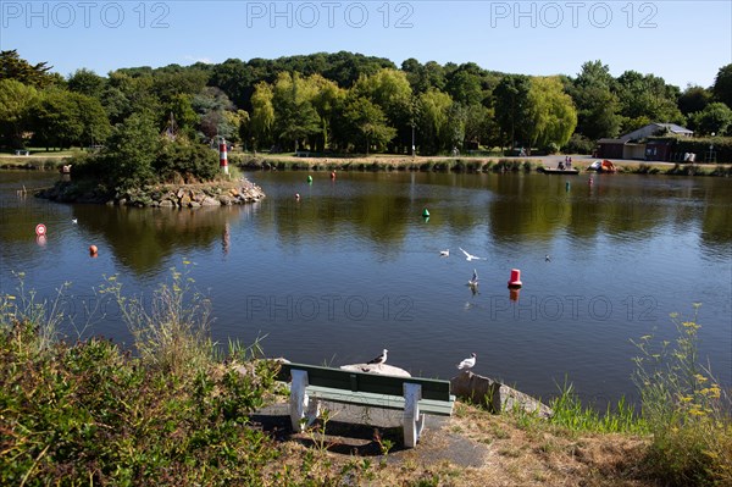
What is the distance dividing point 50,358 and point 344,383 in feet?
11.3

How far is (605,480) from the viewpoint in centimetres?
650

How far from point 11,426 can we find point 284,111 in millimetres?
74183

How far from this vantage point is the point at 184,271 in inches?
822

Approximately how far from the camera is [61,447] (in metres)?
4.10

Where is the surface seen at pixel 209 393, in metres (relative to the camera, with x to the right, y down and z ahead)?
(-1.26, 1.21, 4.96)

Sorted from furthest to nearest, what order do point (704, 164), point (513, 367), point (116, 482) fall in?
point (704, 164)
point (513, 367)
point (116, 482)

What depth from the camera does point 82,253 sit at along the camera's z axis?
23203 millimetres

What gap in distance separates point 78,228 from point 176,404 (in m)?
26.4

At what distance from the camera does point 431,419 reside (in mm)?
8289

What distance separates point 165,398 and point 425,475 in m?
3.03

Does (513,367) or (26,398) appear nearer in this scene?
(26,398)

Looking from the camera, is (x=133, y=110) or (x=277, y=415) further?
(x=133, y=110)

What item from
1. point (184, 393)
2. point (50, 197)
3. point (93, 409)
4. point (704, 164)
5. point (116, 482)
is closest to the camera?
point (116, 482)

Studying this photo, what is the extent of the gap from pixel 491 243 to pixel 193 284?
1308 centimetres

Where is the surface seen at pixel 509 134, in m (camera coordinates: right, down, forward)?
(17.84, -13.51, 76.88)

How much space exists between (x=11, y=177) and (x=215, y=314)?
44155mm

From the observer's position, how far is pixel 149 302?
16766 mm

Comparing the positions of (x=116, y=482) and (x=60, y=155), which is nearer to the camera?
(x=116, y=482)

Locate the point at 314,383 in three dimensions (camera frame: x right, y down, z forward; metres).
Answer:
(-0.66, 1.79, 7.89)

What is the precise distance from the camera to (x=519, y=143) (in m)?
79.1

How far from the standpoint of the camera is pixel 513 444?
297 inches

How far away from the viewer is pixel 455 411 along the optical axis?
28.2 feet
